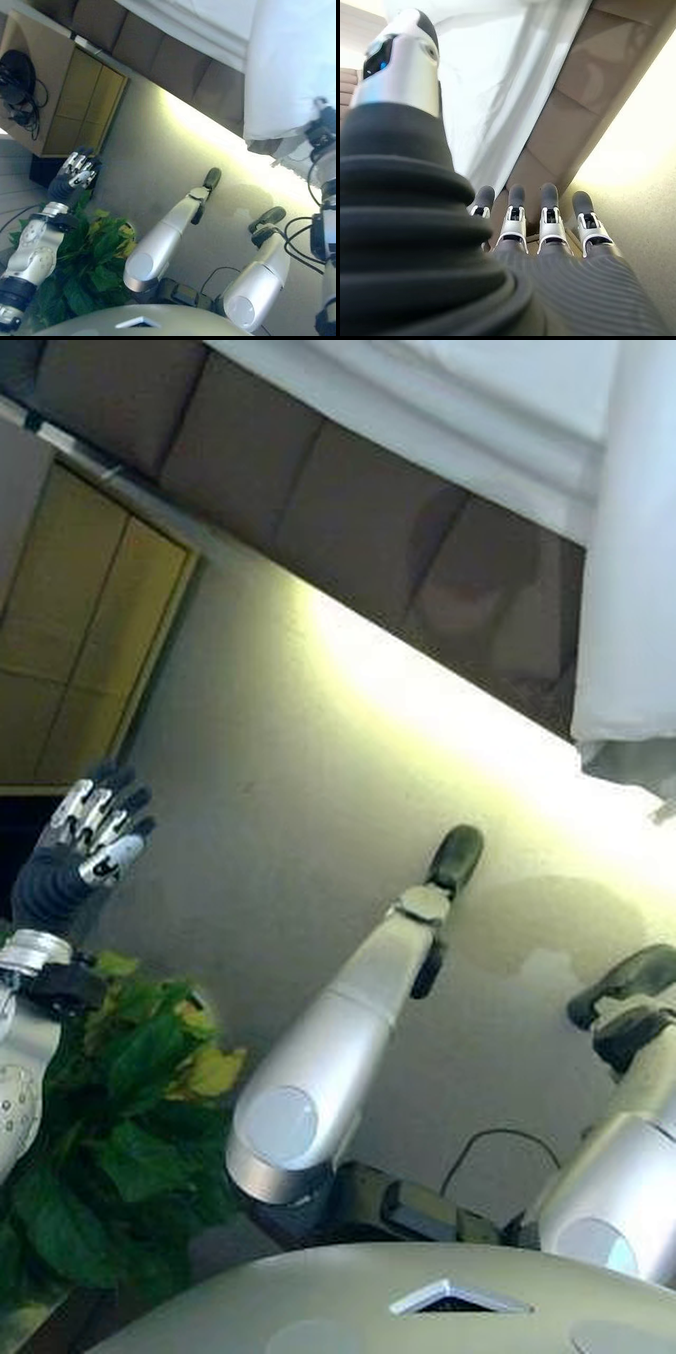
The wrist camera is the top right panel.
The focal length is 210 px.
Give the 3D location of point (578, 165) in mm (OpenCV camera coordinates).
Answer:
(204, -7, 620)

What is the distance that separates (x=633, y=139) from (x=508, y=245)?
63.1cm

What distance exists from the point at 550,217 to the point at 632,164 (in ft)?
1.866

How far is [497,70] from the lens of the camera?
0.570 meters

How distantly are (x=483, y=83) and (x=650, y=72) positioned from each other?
0.431 metres

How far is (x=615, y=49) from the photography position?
0.486 meters

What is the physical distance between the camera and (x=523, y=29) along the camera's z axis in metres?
0.512

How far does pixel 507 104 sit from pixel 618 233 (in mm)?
517

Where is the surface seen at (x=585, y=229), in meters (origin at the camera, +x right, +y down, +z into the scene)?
(0.050, 0.040, 0.138)

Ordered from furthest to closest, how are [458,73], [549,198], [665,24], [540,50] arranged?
[458,73], [540,50], [665,24], [549,198]

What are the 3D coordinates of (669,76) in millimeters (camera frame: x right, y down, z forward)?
(424, -240, 549)

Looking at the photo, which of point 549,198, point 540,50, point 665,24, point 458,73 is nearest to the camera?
point 549,198

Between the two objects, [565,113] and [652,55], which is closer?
[652,55]

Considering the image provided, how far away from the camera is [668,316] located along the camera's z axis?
534 mm

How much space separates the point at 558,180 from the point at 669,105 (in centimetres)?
35.3

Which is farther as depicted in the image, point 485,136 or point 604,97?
point 485,136

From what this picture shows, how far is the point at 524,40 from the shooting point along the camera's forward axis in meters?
0.527

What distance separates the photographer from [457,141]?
2.410 ft

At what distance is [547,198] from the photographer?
174 millimetres

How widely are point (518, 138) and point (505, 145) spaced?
0.151ft

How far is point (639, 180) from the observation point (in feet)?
1.998

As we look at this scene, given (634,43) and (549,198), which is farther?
(634,43)

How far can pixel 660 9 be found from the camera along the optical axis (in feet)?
1.373
